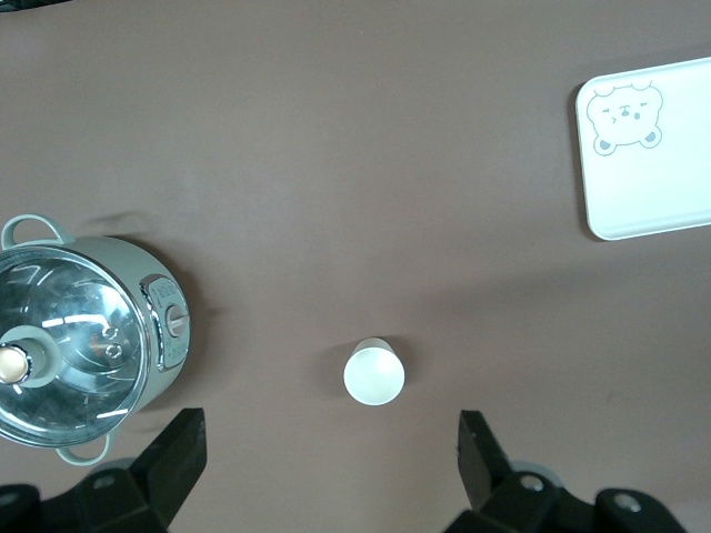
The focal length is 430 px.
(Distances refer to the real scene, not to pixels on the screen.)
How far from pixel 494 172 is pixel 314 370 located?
382mm

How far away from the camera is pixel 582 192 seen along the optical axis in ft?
1.96

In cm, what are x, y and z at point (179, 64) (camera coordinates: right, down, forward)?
(-24.5, -28.2, 58.4)

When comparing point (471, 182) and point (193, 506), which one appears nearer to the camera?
point (471, 182)

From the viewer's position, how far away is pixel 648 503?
0.309ft

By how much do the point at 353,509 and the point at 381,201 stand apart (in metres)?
0.47

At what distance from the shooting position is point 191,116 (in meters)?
0.59

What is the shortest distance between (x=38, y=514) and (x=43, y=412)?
543 millimetres

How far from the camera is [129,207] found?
0.61 m

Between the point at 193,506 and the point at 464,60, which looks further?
the point at 193,506

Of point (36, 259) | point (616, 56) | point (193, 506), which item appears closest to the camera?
point (36, 259)

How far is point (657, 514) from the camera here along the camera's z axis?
3.64 inches

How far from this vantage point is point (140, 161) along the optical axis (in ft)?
1.97

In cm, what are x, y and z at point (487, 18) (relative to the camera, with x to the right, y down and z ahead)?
(17.2, -33.9, 57.2)

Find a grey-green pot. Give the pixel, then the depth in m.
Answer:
(77,344), 0.539 m

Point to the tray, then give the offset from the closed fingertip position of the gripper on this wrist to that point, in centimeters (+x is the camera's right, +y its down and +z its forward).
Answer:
(651, 144), offset (41.2, -23.6, 42.1)

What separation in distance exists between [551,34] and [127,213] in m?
0.64

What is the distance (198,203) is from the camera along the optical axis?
0.61 m

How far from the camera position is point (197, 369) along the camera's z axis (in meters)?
0.64
